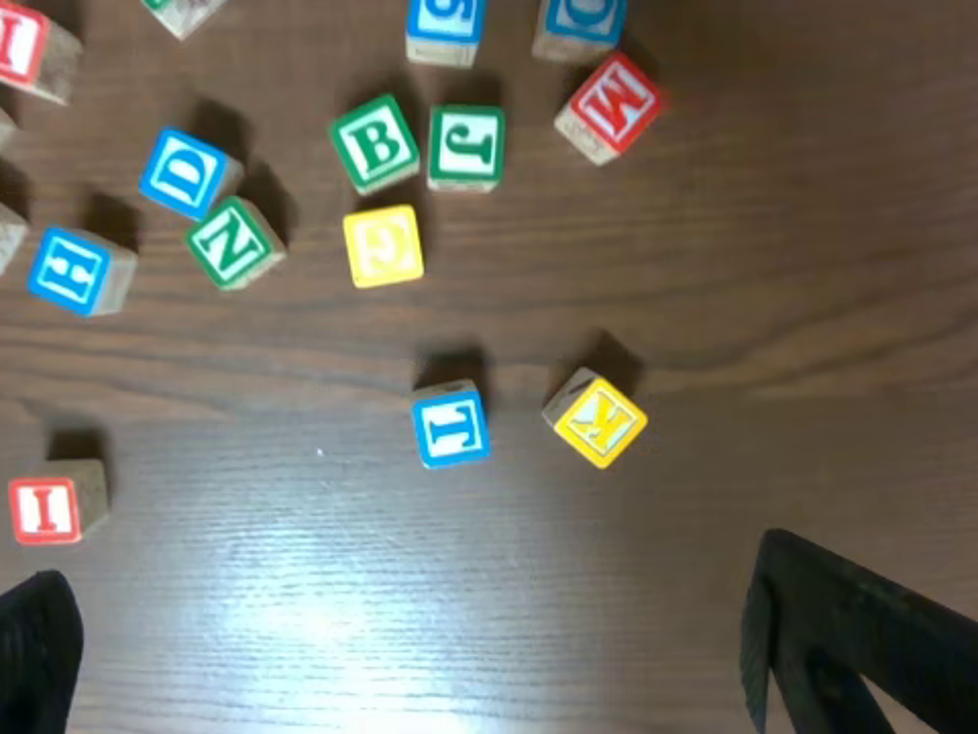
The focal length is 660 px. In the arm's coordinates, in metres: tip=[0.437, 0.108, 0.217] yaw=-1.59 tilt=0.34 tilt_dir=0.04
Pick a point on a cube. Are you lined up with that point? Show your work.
Cube: pixel (595, 418)
Where the gripper would land: (405, 393)
Offset right in the picture ≈ 0.083 m
Offset up in the picture ≈ -0.006 m
Picture right, in the arm's axes = (cos(yaw), sin(yaw)) = (cos(-1.59), sin(-1.59)) = (-0.019, -1.000)
Picture up, in the arm's axes = (-sin(yaw), cos(yaw)) = (1.000, -0.019)
Move = offset right · picture right + offset up · picture up = 0.083 · (-0.019, -1.000) + (-0.006) · (1.000, -0.019) = (-0.008, -0.083) m
Target = tip + move = (0.437, 0.108) + (-0.008, -0.083) = (0.429, 0.025) m
Length of the move = √((-0.008)² + (-0.083)²) = 0.083 m
Lined up (within 0.02 m)? 0.083 ≥ 0.02, so no
